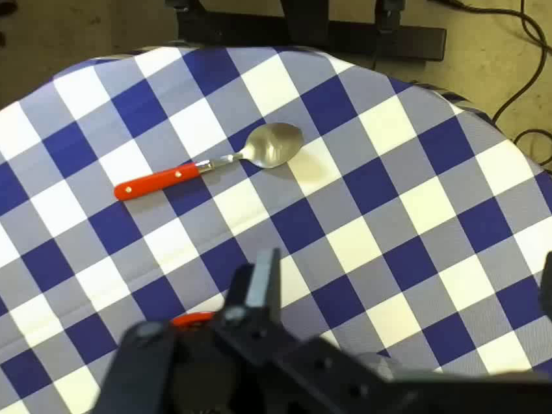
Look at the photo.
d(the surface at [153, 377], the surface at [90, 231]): 0.427 m.
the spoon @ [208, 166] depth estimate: 0.464 m.
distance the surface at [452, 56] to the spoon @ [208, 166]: 0.940 m.
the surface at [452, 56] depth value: 1.176 m.
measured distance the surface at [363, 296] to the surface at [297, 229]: 0.095 m.
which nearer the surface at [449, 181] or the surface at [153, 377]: The surface at [153, 377].
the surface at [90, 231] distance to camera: 0.492 m.
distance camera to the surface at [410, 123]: 0.445 m.
